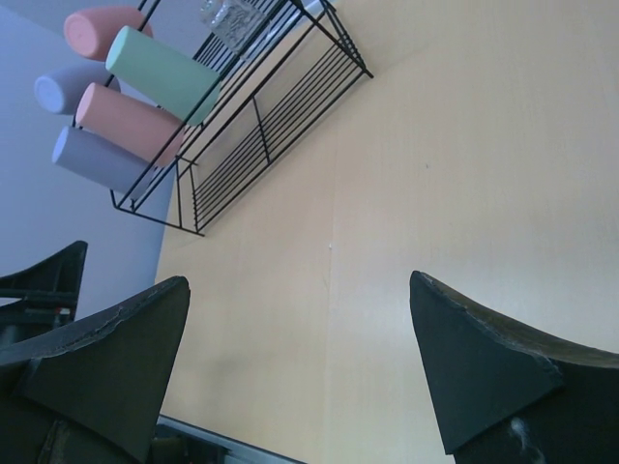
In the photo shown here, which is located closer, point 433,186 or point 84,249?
point 433,186

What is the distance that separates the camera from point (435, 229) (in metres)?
0.401

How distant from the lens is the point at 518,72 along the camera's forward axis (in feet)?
1.265

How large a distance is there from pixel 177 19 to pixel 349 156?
51.7 centimetres

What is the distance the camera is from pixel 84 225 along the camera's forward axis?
2.601ft

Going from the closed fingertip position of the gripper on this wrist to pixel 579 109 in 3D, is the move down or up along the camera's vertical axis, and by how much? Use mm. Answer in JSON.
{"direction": "up", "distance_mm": 131}

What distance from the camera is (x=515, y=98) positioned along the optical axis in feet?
1.249

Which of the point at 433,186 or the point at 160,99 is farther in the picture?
the point at 160,99

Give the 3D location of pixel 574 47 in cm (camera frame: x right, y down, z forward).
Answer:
(24.6, -17.5, 35.5)

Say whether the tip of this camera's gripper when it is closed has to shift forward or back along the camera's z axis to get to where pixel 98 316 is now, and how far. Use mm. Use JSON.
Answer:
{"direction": "back", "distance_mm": 46}

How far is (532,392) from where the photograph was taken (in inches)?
2.67

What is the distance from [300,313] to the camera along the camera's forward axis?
0.500m

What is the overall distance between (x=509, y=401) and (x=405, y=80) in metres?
0.479

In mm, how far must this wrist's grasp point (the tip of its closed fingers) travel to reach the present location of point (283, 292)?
391

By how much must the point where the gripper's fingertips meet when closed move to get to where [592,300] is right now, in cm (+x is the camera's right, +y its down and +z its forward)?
(22.2, 3.1, 14.3)

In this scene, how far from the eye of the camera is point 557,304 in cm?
30.7

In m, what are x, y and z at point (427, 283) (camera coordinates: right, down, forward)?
(0.040, 0.017, 0.132)

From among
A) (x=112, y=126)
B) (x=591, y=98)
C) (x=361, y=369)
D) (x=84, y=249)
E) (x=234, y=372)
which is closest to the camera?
(x=591, y=98)

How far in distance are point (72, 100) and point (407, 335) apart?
570 mm

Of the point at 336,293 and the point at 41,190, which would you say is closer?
the point at 336,293

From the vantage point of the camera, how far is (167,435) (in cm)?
60.2

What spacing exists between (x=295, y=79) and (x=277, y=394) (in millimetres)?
509

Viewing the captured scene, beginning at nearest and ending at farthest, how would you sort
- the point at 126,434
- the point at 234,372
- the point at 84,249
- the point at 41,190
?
the point at 126,434, the point at 84,249, the point at 234,372, the point at 41,190

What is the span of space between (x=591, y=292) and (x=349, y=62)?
44.2 centimetres

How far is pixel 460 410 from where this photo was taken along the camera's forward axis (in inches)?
3.96

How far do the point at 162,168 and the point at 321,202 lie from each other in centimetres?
25.8

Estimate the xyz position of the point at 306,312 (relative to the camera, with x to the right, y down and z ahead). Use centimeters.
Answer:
(-0.7, 10.1, 49.4)
